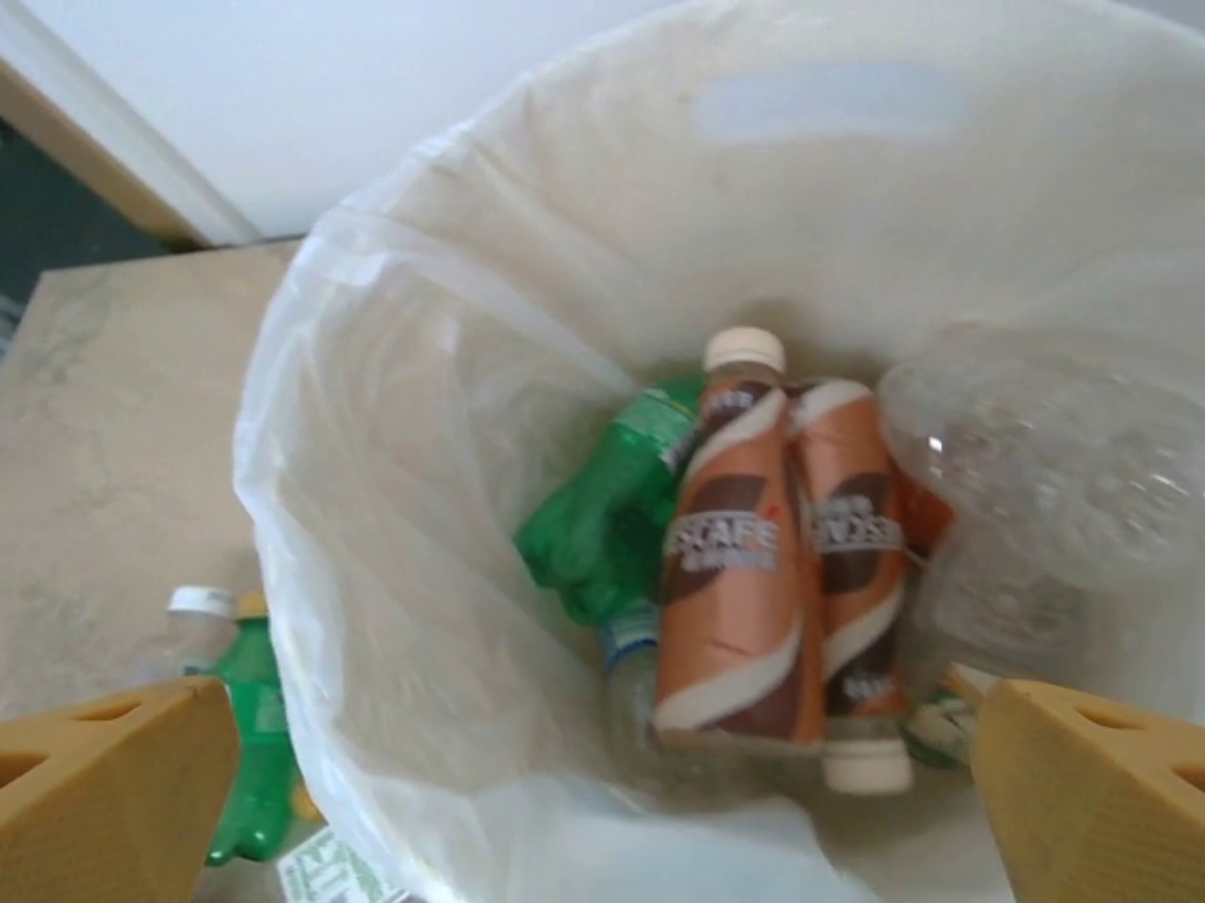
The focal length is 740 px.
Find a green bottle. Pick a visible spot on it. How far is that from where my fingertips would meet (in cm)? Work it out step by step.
Where the fingertips would meet: pixel (603, 714), depth ≈ 9.4 cm
Green bottle: pixel (257, 817), depth ≈ 43.2 cm
Forward = object depth - fingertip depth = 43.2 - 9.4 = 33.8 cm
Right of the fingertips ≈ -20.1 cm
Down from the fingertips ≈ 18.4 cm
Total distance = √(forward² + right² + down²) = √(33.8² + (-20.1)² + 18.4²) = 43.4 cm
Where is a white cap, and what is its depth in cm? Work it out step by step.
Location: (742, 343)
Opposite edges: (706, 349), (784, 349)
Size in the image = 784 - 706 = 78 px
Physical size ≈ 3.2 cm
Depth = focal length × physical size / size in the image = 740 × 3.2 / 78 = 30.4 cm
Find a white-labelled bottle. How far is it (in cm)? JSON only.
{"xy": [202, 612], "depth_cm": 49.5}
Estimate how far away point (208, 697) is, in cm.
8.9
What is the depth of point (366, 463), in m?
0.23
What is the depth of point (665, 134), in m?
0.26
